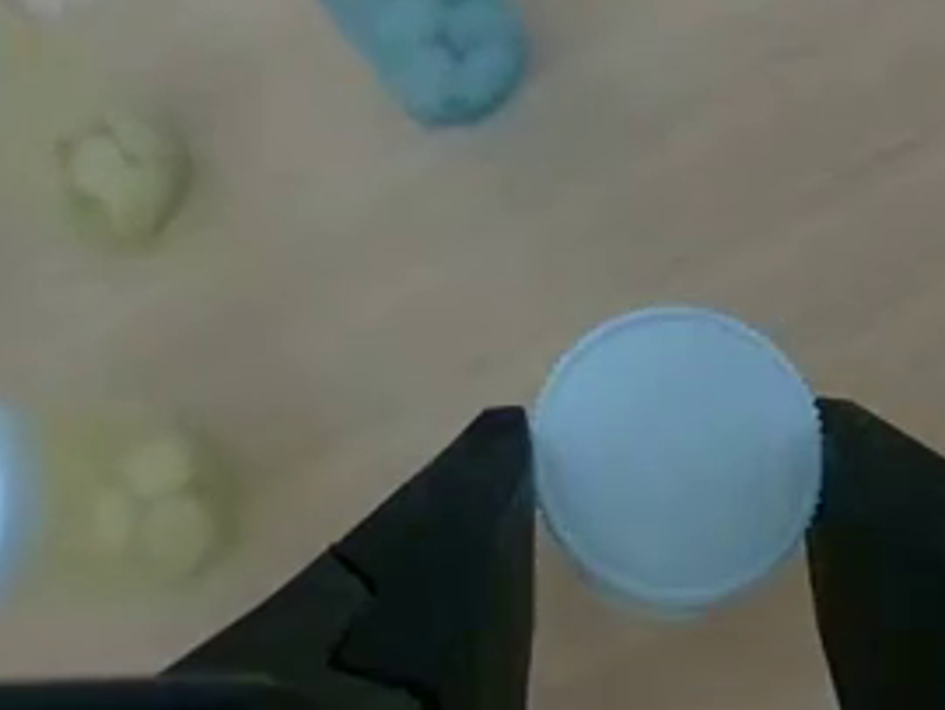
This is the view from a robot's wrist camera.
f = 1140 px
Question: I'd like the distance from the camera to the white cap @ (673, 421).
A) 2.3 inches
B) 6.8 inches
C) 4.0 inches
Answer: C

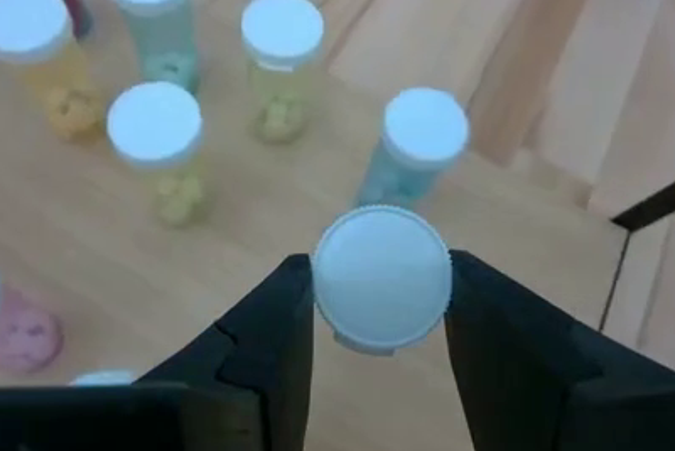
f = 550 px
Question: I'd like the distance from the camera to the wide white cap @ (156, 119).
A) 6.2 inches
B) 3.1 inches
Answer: A

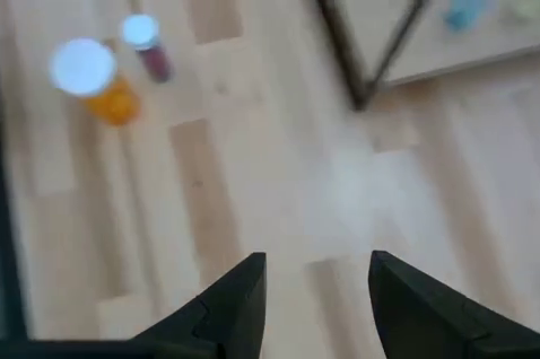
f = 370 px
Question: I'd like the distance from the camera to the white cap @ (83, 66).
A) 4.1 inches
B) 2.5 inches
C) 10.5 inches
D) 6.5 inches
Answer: C

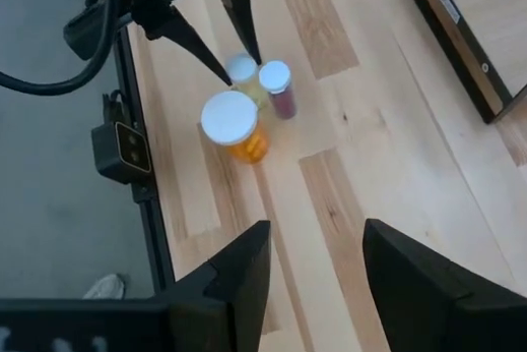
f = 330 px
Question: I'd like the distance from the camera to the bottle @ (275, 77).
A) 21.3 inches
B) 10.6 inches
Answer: B

